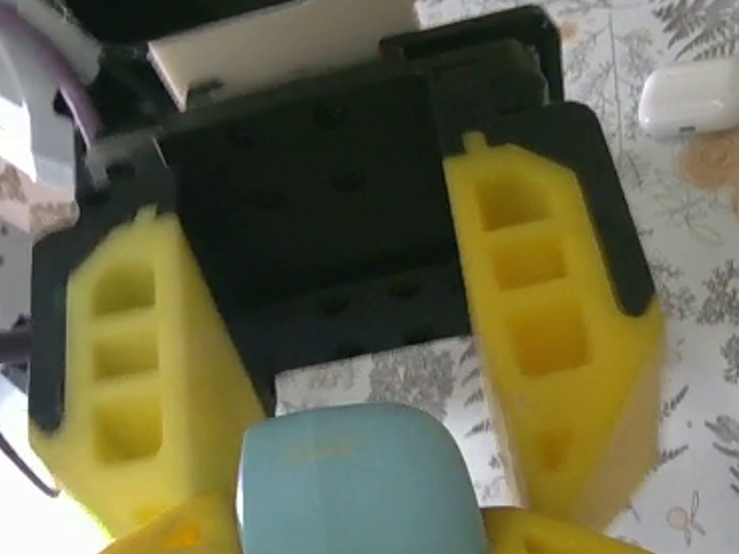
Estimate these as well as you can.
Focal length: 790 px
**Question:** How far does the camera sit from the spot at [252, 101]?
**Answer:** ~143 mm.

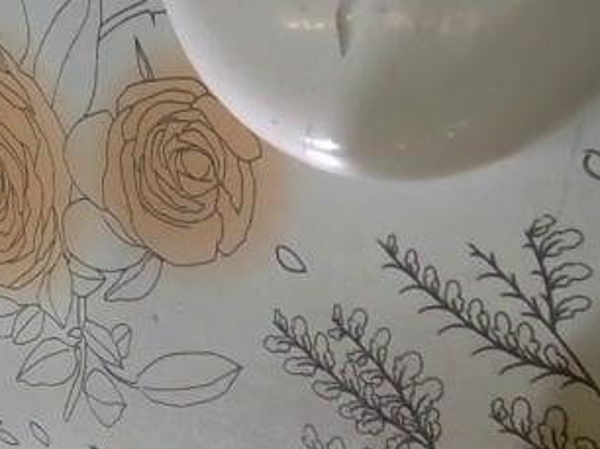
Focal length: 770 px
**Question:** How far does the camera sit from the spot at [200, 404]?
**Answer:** ~111 mm.

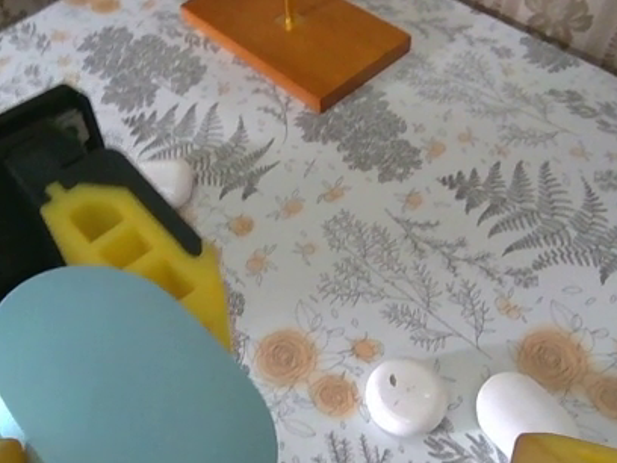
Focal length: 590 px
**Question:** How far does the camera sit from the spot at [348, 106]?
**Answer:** ~538 mm.

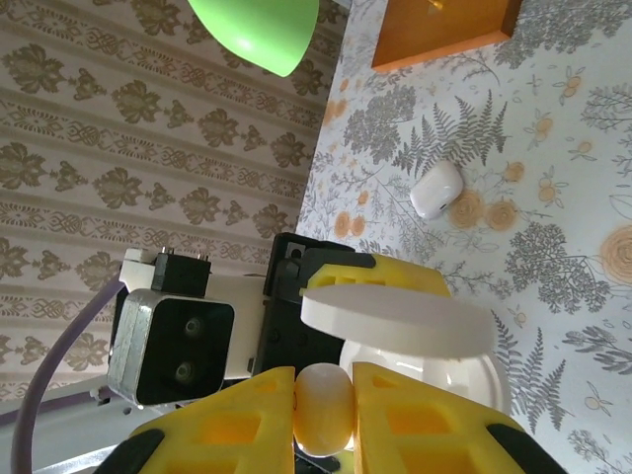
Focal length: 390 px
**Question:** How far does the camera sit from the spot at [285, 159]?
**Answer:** ~749 mm.

